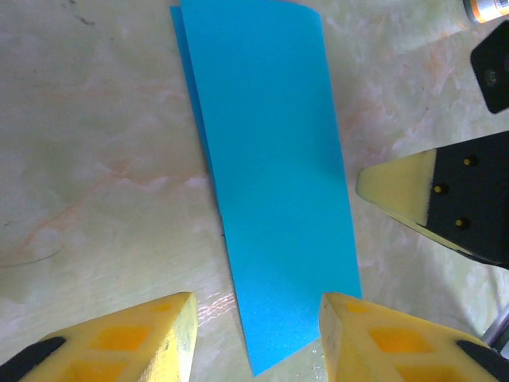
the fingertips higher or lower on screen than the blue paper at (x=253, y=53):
lower
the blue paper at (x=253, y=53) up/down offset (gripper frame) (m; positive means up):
0.05
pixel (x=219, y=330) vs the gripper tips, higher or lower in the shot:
lower
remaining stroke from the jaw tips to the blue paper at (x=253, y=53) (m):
0.12
